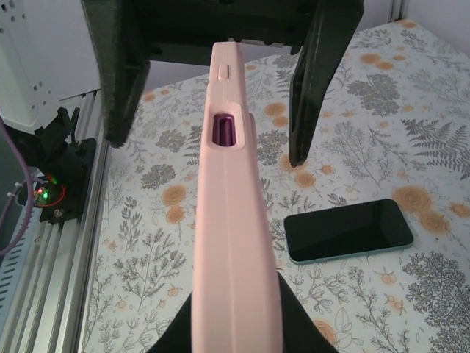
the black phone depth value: 388 mm
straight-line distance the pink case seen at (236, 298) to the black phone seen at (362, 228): 384 mm
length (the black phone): 146 mm
